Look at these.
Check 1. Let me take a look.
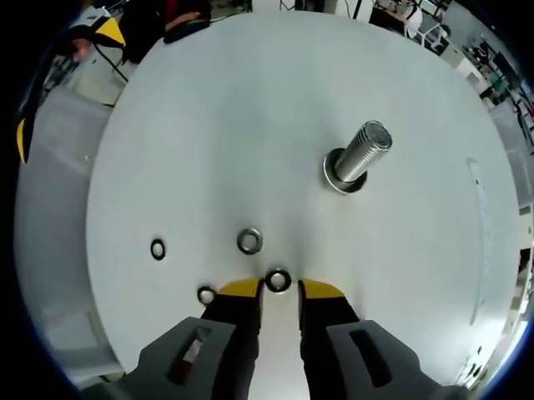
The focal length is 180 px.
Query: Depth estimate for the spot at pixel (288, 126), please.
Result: 147 mm.
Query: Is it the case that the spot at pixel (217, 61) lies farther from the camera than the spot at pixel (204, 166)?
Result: Yes.
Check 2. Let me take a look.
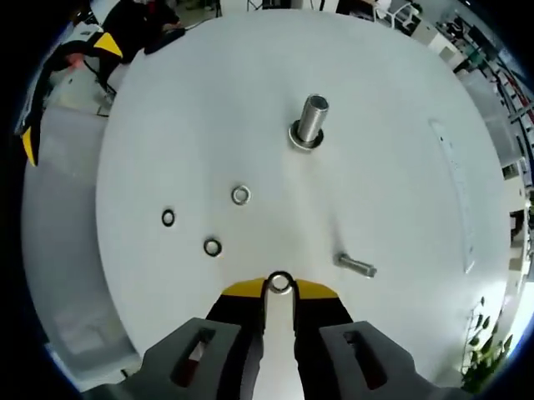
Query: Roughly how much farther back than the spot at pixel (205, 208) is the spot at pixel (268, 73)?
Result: 30 mm.
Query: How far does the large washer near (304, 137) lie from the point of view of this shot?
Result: 157 mm.
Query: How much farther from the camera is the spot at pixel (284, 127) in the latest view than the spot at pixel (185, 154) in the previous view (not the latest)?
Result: 36 mm.
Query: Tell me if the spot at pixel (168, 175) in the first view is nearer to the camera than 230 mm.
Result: Yes.
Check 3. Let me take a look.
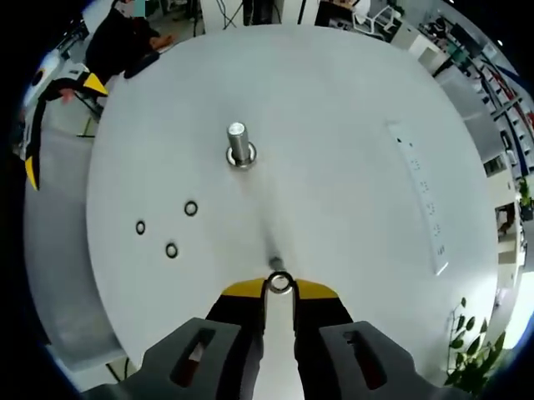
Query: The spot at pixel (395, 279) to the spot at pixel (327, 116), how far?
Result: 263 mm.
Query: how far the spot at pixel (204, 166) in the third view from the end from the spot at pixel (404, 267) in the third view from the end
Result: 198 mm.
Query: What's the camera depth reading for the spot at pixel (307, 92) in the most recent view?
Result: 248 mm.
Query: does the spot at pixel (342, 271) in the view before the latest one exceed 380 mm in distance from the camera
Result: No.
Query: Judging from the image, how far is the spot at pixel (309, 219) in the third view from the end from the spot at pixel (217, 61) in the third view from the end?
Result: 235 mm.
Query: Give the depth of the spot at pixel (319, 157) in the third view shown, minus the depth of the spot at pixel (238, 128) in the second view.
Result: 41 mm.
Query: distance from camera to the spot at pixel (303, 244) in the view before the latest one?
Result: 161 mm.
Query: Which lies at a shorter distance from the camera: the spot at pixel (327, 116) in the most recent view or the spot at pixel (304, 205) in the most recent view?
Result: The spot at pixel (304, 205) in the most recent view.
